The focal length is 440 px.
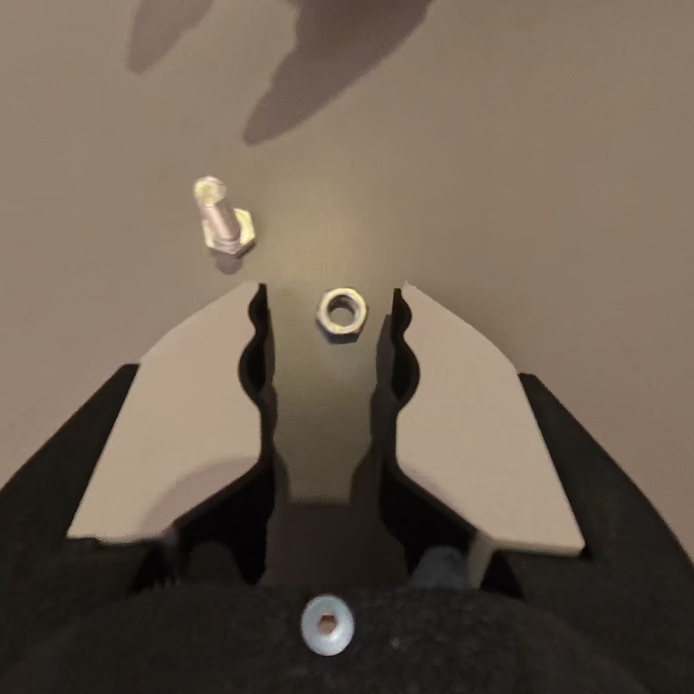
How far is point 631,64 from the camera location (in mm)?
181

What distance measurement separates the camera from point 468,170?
0.170 meters

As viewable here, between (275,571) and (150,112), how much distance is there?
0.171m

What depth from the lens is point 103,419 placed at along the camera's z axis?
79mm

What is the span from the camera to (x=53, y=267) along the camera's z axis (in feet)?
0.496

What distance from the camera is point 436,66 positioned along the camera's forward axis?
6.78 inches

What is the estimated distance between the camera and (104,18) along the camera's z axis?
0.161m

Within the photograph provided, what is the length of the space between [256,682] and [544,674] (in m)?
0.030

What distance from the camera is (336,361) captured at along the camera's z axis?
15.8 centimetres

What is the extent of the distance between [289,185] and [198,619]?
0.474ft

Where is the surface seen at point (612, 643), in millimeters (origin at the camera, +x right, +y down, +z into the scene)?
(31, 35, 56)

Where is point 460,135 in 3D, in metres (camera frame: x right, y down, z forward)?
(0.044, -0.084, 0.171)

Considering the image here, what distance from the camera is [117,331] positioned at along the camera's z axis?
15.2 centimetres

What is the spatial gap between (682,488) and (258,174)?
192 millimetres

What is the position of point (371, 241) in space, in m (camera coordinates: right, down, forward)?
(0.008, -0.041, 0.163)

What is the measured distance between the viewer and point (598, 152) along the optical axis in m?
0.175
